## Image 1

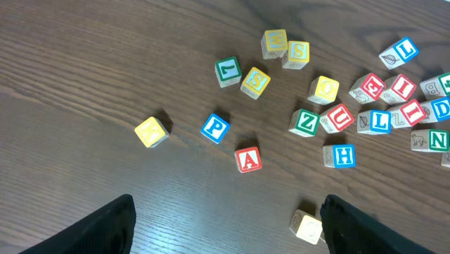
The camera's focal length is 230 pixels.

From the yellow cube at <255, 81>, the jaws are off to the left as seen in the photo.
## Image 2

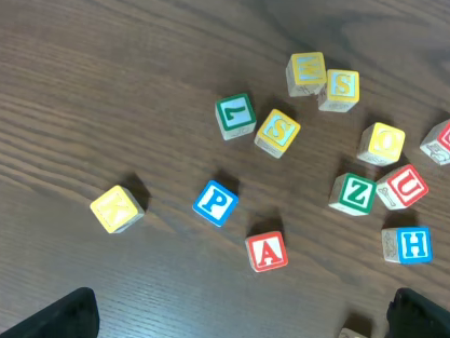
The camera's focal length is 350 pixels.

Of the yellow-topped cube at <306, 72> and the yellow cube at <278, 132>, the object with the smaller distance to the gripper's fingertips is the yellow cube.
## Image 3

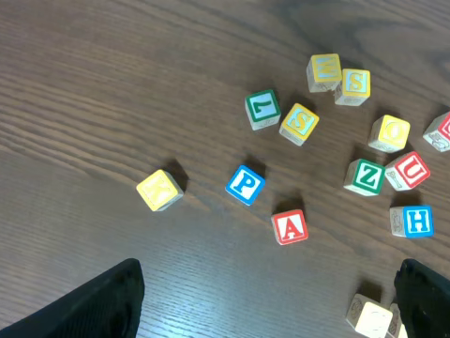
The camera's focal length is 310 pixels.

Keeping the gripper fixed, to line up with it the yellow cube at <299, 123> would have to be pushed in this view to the left.
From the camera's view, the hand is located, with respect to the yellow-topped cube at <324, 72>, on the left.
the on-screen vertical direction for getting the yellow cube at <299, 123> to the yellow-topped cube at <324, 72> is up
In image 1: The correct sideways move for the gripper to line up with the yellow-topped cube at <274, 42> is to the right.
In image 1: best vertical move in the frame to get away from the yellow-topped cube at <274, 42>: down
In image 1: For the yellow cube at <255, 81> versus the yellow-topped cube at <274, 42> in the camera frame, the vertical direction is down.
